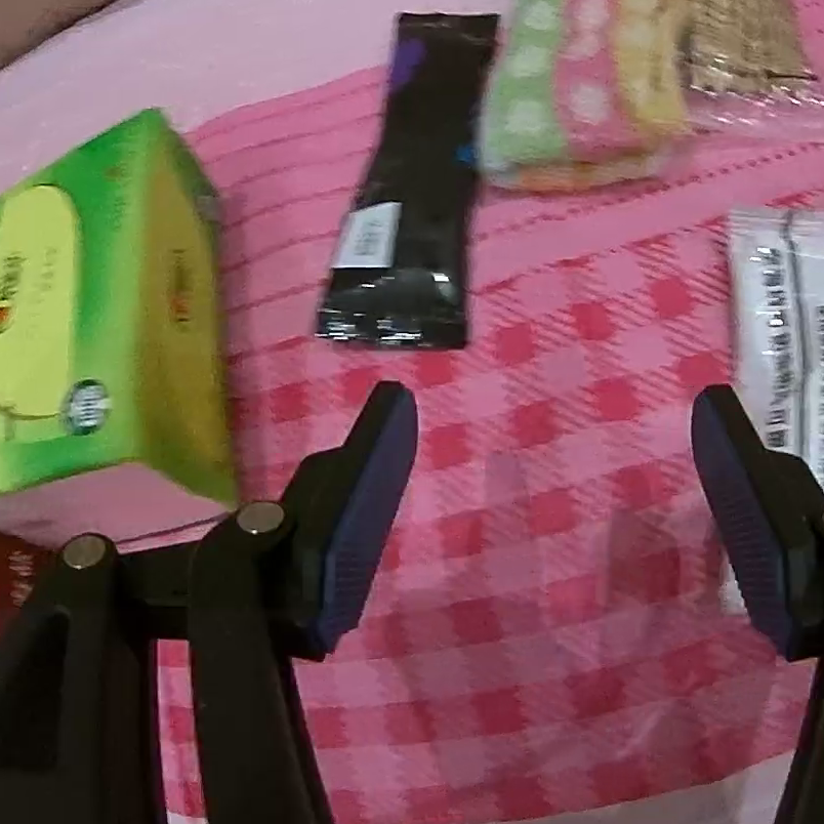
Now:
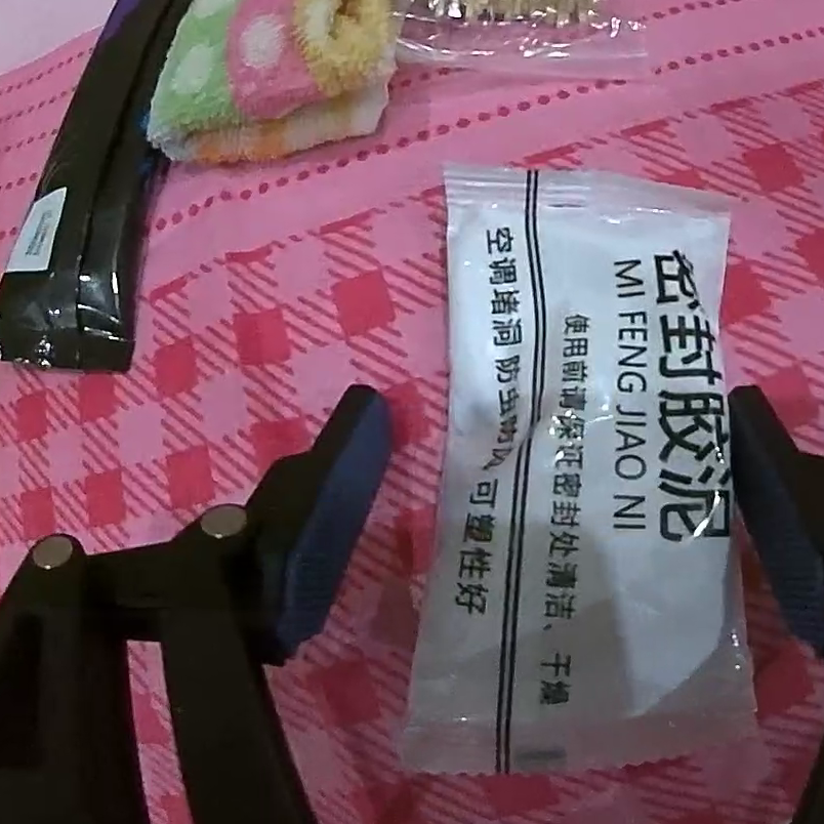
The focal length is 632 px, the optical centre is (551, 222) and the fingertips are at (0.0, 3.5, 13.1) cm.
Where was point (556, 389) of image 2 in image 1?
[817, 351]
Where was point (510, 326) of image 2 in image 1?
[780, 313]
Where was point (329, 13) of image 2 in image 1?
[648, 87]
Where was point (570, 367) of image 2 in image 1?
out of view
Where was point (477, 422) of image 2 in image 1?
[761, 376]
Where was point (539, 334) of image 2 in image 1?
[801, 318]
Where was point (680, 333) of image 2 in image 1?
out of view
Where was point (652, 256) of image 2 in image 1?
out of view
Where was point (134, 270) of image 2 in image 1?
[464, 270]
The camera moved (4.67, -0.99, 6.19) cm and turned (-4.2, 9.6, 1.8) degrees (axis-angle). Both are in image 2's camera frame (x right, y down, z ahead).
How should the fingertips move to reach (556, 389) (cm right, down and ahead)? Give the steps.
Match in image 1: (817, 351)
Lens distortion: too large to triangulate
Depth by eye ≈ 11.0 cm
Right of the camera = (x - centre x) × depth / focal length = (556 - 551) × 11.0 / 632 = 0.1 cm
Down from the camera = (y - centre y) × depth / focal length = (389 - 222) × 11.0 / 632 = 2.9 cm
From the fingertips = (right, down, depth) - fingertips = (0.1, 2.9, 11.0) - (0.0, 3.5, 13.1) = (0.1, -0.6, -2.1) cm
Between the fingers? maybe
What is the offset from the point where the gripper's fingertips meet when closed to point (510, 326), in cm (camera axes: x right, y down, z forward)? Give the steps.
Match in image 1: (780, 313)
Lens distortion: too large to triangulate
Depth by eye ≈ 11.9 cm
Right of the camera = (x - centre x) × depth / focal length = (510 - 551) × 11.9 / 632 = -0.8 cm
Down from the camera = (y - centre y) × depth / focal length = (326 - 222) × 11.9 / 632 = 2.0 cm
From the fingertips = (right, down, depth) - fingertips = (-0.8, 2.0, 11.9) - (0.0, 3.5, 13.1) = (-0.8, -1.5, -1.2) cm
Between the fingers? maybe
